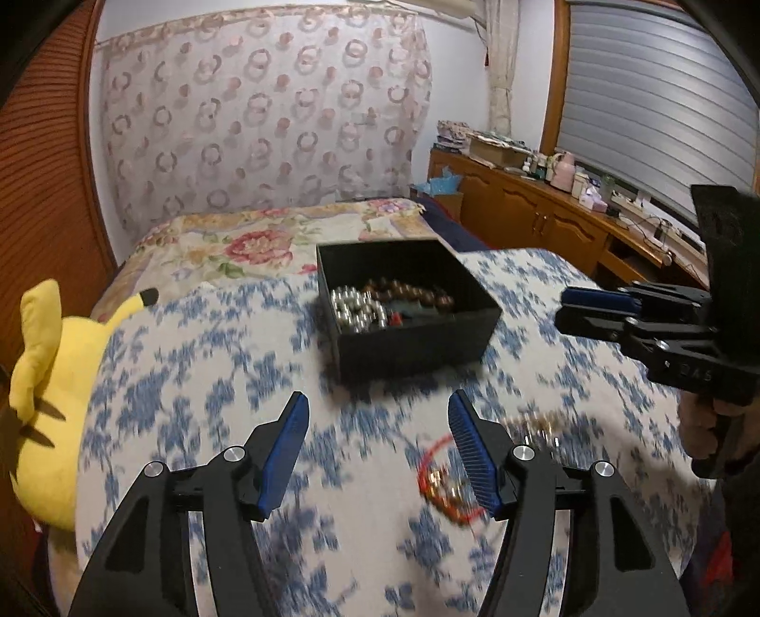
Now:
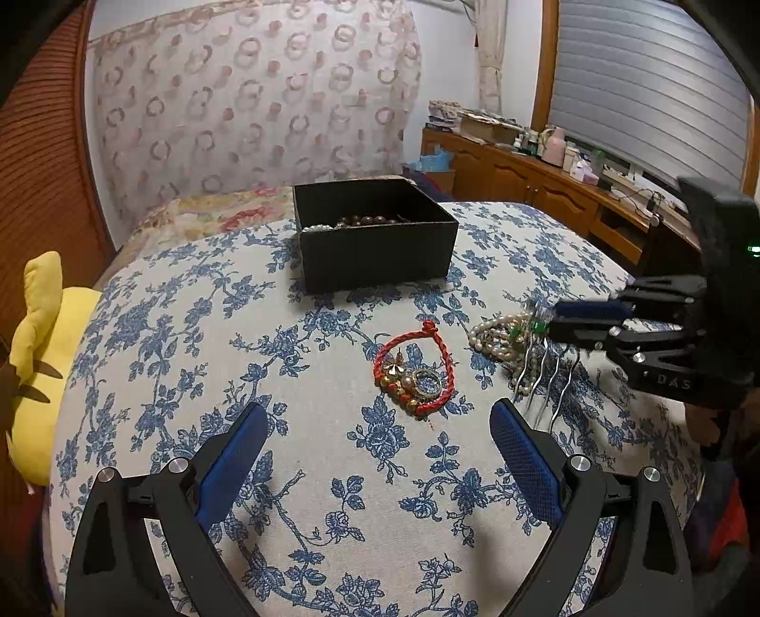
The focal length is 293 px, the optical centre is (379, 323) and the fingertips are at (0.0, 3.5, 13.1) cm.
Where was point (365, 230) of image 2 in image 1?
[406, 330]
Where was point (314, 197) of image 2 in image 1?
[340, 257]
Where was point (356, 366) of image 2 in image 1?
[401, 476]
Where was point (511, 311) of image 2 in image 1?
[544, 398]
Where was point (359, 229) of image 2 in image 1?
[400, 327]
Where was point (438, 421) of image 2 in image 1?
[479, 527]
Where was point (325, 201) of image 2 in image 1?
[351, 262]
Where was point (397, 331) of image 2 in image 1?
[438, 432]
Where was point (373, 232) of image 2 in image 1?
[414, 331]
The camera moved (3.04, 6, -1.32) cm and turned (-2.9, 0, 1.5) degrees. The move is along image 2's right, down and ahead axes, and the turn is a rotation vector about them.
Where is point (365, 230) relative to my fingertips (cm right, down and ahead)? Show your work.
Same point in image 1: (406, 330)
Lens distortion: small
With the camera's turn undone = (406, 330) rotated by (2.9, 0, -1.5) degrees = (406, 314)
Shift in y = 314 - 230 = 84 px
Pixels from centre = 314 - 323 = -9 px
Depth = (focal length * move down - pixels from centre * move ahead) / shift = (293 * 6 - (-9) * (-1.32)) / 84 = (1758 - 11.88) / 84 = 1746.12 / 84 = 20.8 cm
Right of the camera ≈ -1.0 cm
Down from the camera ≈ -6.8 cm
Offset = (right, down, depth) - fingertips = (-1.0, -6.8, 20.8) - (0.0, 3.5, 13.1) = (-1.0, -10.3, 7.7) cm
Would closing now pinch that exact spot? no
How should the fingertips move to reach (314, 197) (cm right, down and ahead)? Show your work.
Same point in image 1: (340, 257)
Lens distortion: too large to triangulate
Depth ≈ 29.0 cm
Right of the camera ≈ -7.1 cm
Down from the camera ≈ -13.6 cm
Offset = (right, down, depth) - fingertips = (-7.1, -13.6, 29.0) - (0.0, 3.5, 13.1) = (-7.1, -17.1, 15.9) cm
Would closing now pinch that exact spot? no
